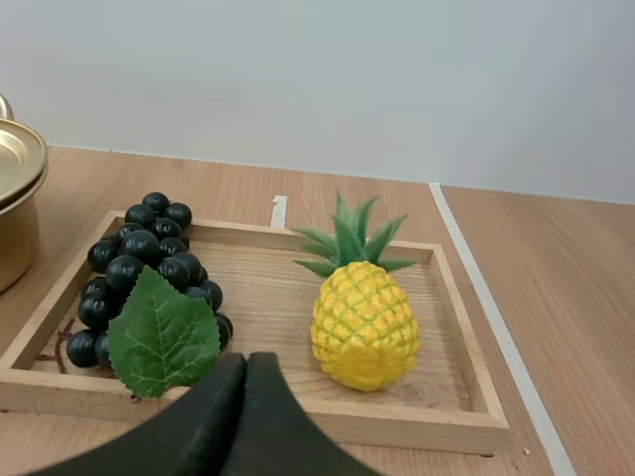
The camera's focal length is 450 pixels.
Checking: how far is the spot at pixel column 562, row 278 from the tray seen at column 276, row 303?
24.6 cm
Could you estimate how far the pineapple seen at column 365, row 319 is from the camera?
21.8 cm
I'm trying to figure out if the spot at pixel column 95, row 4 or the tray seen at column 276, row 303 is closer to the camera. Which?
the tray seen at column 276, row 303
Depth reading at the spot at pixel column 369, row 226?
40.8 cm
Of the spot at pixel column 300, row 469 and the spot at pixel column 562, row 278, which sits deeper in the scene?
the spot at pixel column 562, row 278
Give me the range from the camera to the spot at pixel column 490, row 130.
46.3 cm
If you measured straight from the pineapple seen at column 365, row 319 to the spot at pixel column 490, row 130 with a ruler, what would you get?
32.5 cm
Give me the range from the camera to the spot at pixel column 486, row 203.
47.1 cm
